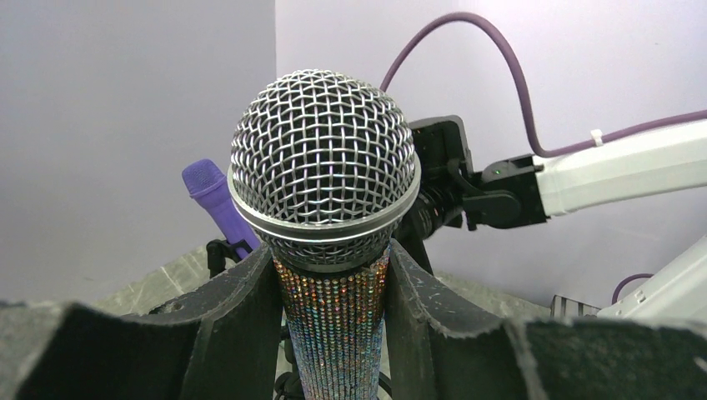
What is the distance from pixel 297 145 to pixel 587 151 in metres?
0.349

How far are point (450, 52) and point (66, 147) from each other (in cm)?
65.7

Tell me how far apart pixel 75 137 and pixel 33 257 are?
19.3 centimetres

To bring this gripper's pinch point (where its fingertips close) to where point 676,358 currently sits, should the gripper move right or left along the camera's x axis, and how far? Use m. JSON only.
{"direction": "right", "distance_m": 0.034}

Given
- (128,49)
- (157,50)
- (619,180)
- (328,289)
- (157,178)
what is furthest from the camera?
(157,178)

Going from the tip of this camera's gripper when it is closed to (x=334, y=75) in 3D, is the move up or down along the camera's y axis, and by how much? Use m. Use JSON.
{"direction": "up", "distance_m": 0.050}

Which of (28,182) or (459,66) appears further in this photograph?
(459,66)

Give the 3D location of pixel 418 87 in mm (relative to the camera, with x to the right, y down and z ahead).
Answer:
(130, -226, 711)

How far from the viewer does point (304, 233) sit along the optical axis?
0.280 ft

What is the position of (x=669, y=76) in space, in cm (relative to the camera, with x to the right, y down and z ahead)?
(46.6, -18.6, 52.5)

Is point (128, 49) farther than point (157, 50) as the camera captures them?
No

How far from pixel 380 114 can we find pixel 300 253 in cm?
4.1

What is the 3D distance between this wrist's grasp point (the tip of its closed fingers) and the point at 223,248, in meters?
0.364

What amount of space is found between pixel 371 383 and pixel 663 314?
0.364 m

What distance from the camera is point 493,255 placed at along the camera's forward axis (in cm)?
76.1

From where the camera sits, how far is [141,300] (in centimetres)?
63.8

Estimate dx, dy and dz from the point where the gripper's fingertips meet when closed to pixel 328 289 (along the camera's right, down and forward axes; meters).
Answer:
(-0.001, 0.008, -0.043)

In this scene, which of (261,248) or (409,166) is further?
(261,248)

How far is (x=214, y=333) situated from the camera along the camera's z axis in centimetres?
6.2

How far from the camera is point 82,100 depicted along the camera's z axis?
0.548 meters

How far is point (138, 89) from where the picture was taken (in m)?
0.615

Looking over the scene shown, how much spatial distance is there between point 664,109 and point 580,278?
1.070 feet

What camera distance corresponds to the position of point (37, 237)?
539mm

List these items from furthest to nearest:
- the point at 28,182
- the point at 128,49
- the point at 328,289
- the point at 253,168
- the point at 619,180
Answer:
1. the point at 128,49
2. the point at 28,182
3. the point at 619,180
4. the point at 328,289
5. the point at 253,168

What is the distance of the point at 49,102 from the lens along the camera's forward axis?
1.685ft

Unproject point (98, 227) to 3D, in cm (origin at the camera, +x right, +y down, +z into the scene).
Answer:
(-43.6, 4.3, 61.2)

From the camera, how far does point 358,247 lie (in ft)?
0.308
